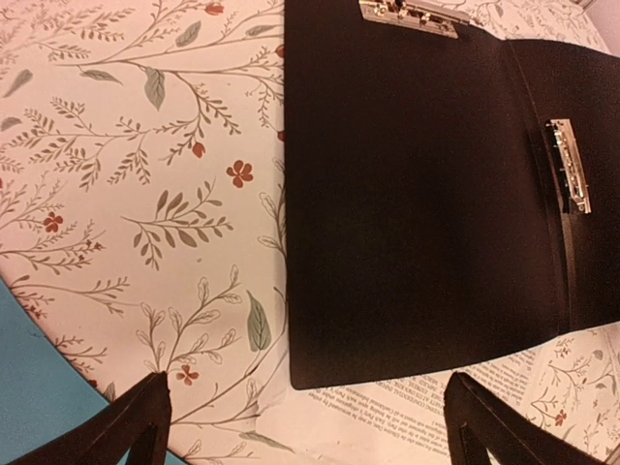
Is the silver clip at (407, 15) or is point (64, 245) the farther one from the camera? the silver clip at (407, 15)
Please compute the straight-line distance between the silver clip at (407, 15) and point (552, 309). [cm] ~29.6cm
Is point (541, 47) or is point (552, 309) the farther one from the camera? point (541, 47)
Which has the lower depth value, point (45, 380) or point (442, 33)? point (45, 380)
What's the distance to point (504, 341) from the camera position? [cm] ~20.8cm
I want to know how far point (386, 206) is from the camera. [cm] ~21.1cm
